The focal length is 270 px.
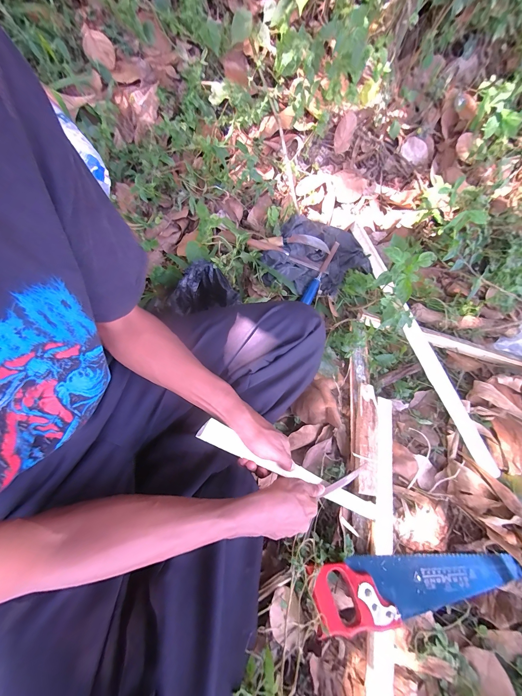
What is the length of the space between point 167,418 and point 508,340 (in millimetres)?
772

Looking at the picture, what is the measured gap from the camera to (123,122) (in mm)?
699

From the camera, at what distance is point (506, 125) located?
2.452ft

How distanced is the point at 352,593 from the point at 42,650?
40.4cm

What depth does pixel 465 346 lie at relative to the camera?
25.22 inches

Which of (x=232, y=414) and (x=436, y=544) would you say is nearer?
(x=232, y=414)

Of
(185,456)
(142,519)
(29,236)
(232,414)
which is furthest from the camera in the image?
(185,456)

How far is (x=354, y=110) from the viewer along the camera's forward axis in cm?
72.2

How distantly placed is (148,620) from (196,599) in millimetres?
55

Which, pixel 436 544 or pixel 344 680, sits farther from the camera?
pixel 436 544

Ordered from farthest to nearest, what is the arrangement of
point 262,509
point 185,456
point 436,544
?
point 436,544 → point 185,456 → point 262,509

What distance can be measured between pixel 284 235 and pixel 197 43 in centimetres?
55.5

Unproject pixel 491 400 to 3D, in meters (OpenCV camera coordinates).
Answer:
(0.476, 0.108, 0.566)

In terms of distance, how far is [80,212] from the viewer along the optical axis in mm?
251

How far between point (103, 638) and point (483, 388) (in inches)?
28.69

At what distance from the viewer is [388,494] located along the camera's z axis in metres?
0.522

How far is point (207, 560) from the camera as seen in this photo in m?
0.368

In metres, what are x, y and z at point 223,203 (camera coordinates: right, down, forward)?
(-0.095, -0.368, 0.701)

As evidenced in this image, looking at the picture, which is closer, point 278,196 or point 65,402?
point 65,402

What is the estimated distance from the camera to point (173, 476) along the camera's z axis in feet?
1.404

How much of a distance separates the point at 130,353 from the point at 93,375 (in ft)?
0.204

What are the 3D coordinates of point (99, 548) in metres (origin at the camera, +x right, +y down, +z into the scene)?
(-0.160, 0.199, 0.273)

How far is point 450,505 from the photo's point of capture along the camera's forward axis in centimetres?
54.2
